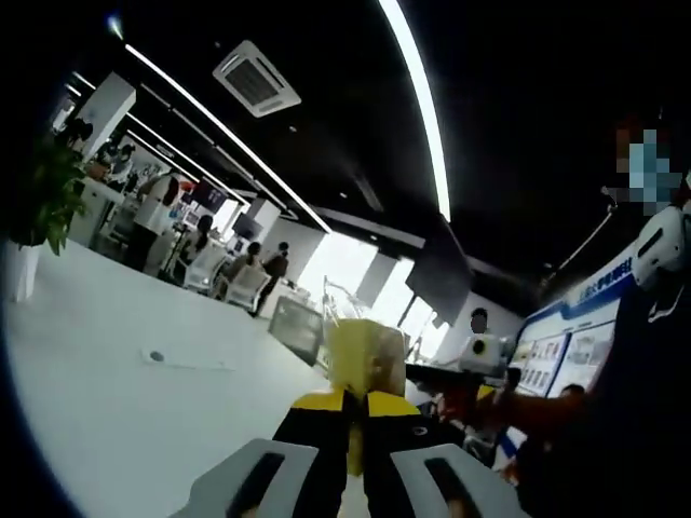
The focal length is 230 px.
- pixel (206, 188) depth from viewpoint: 2414 mm
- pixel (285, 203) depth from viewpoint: 5408 mm
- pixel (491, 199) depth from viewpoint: 2202 mm
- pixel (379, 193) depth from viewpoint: 3471 mm
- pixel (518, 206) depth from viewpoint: 2031 mm
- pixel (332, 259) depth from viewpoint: 5218 mm
